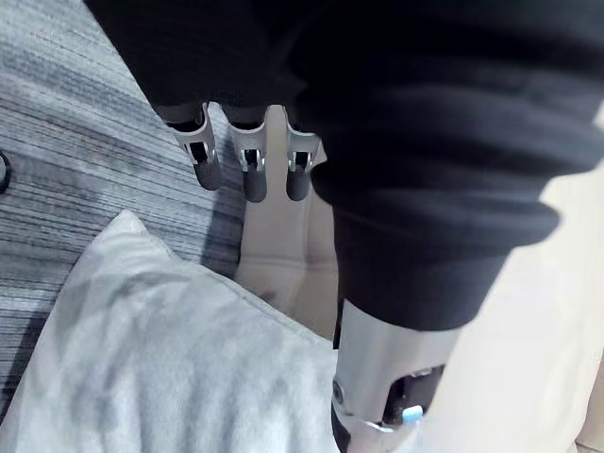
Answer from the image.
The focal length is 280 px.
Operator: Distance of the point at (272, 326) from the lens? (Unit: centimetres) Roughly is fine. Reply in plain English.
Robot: From the viewpoint of this photo, the point at (272, 326) is 22 cm away.
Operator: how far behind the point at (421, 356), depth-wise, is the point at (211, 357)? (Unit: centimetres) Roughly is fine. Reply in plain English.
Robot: The distance from the camera to the point at (211, 357) exceeds that to the point at (421, 356) by 12 cm.
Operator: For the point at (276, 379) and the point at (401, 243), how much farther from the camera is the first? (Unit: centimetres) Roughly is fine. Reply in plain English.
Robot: How much farther the point at (276, 379) is than the point at (401, 243) from the camera: 12 cm.
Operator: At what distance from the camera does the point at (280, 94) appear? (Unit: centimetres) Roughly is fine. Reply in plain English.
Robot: The point at (280, 94) appears at a camera distance of 8 cm.
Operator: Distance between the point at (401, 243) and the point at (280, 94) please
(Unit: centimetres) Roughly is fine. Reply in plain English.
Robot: The direct distance between the point at (401, 243) and the point at (280, 94) works out to 5 cm.
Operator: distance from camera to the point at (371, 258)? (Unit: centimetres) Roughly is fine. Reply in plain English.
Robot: The point at (371, 258) lies at roughly 7 cm from the camera.
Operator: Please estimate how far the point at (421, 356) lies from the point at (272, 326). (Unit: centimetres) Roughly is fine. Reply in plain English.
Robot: Measured in 3D, the distance from the point at (421, 356) to the point at (272, 326) is 16 cm.
